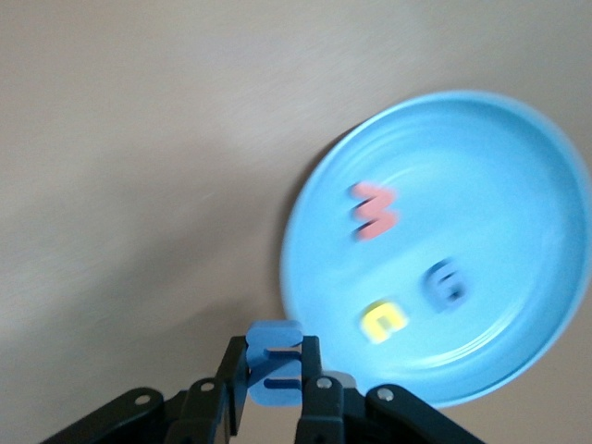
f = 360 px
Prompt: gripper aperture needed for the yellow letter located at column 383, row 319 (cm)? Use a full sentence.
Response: The estimated width of the yellow letter located at column 383, row 319 is 2.8 centimeters.

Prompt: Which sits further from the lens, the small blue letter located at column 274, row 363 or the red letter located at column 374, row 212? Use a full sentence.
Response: Between the red letter located at column 374, row 212 and the small blue letter located at column 274, row 363, the more distant from the lens is the red letter.

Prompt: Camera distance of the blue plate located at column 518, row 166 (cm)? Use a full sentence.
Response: Measured from the camera, the blue plate located at column 518, row 166 is 22.5 centimeters away.

